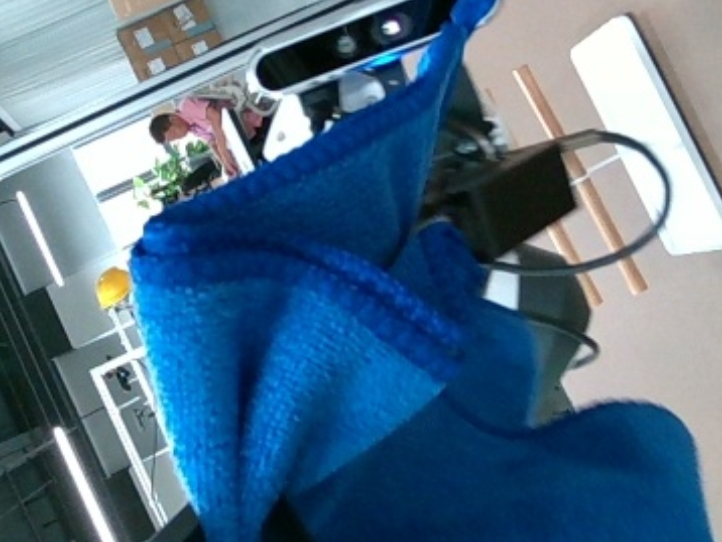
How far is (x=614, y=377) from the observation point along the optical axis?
1137 millimetres

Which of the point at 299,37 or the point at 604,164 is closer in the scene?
the point at 299,37

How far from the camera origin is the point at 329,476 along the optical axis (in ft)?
0.490

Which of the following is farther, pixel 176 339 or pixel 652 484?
pixel 652 484

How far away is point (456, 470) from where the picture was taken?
15.9 centimetres

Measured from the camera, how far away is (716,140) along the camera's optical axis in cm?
71.7

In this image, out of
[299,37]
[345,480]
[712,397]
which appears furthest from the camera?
[712,397]

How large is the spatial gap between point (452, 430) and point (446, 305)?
0.027m

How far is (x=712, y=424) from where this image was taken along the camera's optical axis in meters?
0.948

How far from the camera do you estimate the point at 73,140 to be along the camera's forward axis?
126.0 centimetres

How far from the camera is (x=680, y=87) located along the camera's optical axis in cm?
72.7

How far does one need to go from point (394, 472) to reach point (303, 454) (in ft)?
0.083

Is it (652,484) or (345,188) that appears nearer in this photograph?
(345,188)

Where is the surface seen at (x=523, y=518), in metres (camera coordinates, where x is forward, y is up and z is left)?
(0.156, -0.048, -0.031)

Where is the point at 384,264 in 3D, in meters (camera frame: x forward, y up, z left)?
(0.150, 0.001, -0.004)

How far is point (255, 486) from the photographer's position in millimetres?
133

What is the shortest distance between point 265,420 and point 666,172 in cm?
73.1

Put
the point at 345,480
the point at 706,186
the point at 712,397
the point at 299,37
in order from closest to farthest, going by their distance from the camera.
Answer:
the point at 345,480 < the point at 299,37 < the point at 706,186 < the point at 712,397

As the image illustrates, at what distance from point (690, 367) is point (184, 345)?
911mm

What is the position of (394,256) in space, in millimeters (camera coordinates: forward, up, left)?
(151, 3, -6)

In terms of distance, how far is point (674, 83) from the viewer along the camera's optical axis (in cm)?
73.2
